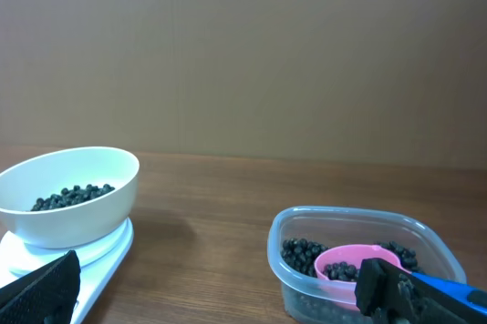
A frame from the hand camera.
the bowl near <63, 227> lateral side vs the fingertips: left
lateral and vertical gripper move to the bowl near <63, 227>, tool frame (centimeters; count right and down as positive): [-16.1, 11.0]
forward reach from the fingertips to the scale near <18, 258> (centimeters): 17.5
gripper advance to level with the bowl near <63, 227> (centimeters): 16.8
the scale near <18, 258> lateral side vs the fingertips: left
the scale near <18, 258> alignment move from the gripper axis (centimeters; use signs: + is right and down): [-22.5, 15.6]
